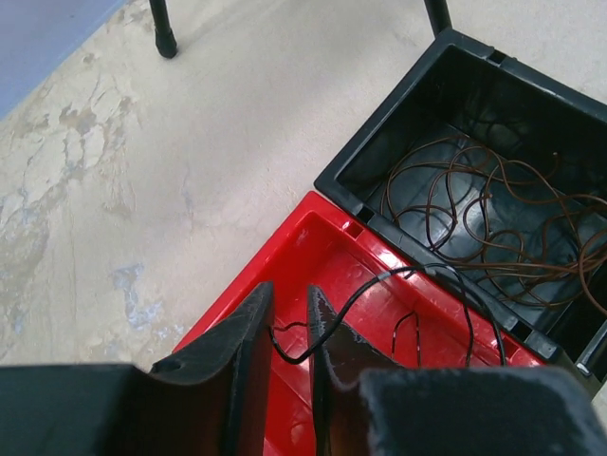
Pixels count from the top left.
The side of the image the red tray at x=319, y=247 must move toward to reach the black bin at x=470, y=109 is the right.
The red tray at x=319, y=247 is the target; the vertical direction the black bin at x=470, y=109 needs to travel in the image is down.
